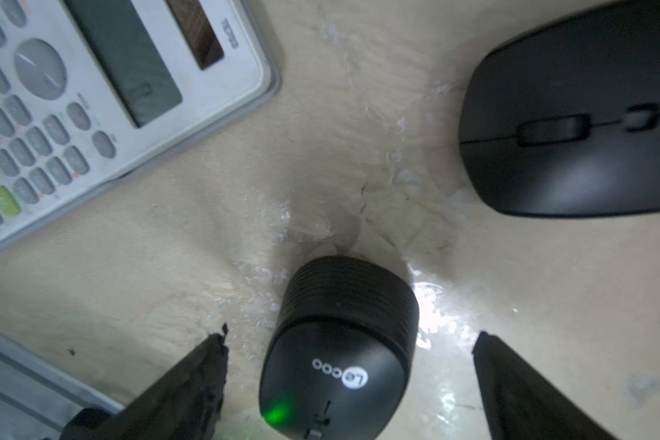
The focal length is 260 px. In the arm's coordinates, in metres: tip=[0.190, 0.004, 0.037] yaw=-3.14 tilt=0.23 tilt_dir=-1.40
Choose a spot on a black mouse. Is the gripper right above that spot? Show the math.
Black mouse: at (338, 349)
Where the gripper would land: (358, 348)
Error right in the picture ≈ -0.007 m
Error up in the picture ≈ 0.002 m
Picture right, in the arm's axes = (cos(yaw), sin(yaw)) = (cos(-3.14), sin(-3.14)) = (-1.000, -0.002)
Picture up, in the arm's axes = (-sin(yaw), cos(yaw)) = (0.002, -1.000)
Move = error right × picture right + error up × picture up = -0.007 × (-1.000, -0.002) + 0.002 × (0.002, -1.000) = (0.007, -0.002) m
Target = tip + move = (0.190, 0.004) + (0.007, -0.002) = (0.197, 0.002) m
Length of the move = √(0.007² + (-0.002)²) = 0.007 m
Lined up (within 0.02 m)? 0.007 < 0.02, so yes
